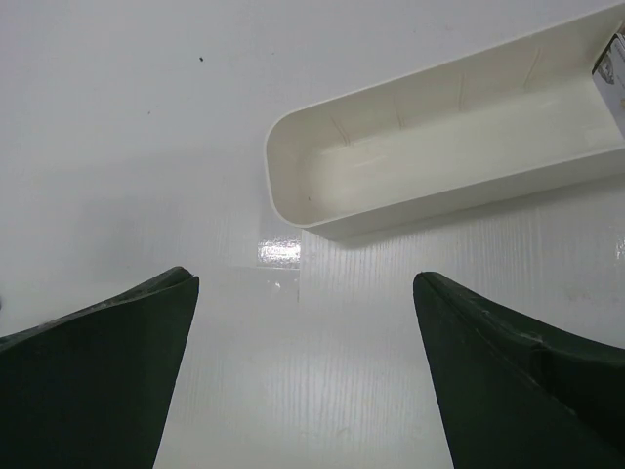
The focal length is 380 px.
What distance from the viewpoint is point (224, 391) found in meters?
0.382

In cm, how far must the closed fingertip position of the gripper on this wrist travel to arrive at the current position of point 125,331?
7.0

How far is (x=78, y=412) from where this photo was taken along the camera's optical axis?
0.075 m

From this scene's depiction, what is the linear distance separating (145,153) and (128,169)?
2.8cm

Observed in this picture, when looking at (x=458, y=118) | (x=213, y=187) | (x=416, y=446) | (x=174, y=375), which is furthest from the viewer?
(x=213, y=187)

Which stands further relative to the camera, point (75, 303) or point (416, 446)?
point (75, 303)

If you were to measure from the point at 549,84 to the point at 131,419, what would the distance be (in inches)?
15.74

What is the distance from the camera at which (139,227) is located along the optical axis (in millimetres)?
442

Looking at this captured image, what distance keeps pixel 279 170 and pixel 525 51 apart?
22.0 cm

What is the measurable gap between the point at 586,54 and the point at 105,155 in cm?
51.6

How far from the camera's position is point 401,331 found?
34.6cm

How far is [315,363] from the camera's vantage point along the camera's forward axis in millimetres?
361

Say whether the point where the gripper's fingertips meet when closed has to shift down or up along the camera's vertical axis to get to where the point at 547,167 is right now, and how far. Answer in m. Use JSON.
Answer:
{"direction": "up", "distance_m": 0.065}

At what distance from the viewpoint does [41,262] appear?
476 millimetres

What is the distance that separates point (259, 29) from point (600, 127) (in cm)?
36.4

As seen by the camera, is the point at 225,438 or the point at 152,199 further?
the point at 152,199

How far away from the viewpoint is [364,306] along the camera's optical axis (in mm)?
358

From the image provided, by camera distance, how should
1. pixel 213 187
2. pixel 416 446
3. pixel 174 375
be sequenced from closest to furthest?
1. pixel 174 375
2. pixel 416 446
3. pixel 213 187

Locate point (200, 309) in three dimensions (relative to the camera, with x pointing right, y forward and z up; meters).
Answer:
(-0.116, 0.402, -0.078)

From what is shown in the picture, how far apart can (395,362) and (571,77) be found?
29.8 cm

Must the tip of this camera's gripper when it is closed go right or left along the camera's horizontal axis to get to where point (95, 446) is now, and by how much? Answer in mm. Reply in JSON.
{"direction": "left", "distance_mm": 44}

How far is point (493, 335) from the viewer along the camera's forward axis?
0.086 metres

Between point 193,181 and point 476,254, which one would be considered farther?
point 193,181

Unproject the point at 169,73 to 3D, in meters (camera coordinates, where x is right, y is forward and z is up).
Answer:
(-0.176, 0.471, 0.201)

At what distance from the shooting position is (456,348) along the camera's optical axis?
107 mm

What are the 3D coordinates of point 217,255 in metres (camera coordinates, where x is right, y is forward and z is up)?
(-0.100, 0.407, -0.022)

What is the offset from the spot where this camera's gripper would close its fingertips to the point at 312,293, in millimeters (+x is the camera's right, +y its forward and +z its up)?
(3, 224, -38)
